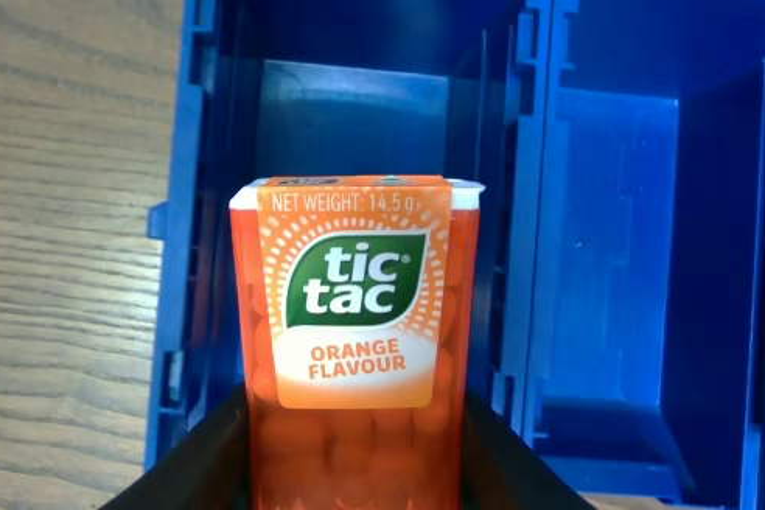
What is the fingertip distance to the orange mint box @ x=356, y=316? Use a full sentence.
Right now, the orange mint box @ x=356, y=316 is 25 mm from the gripper tips.
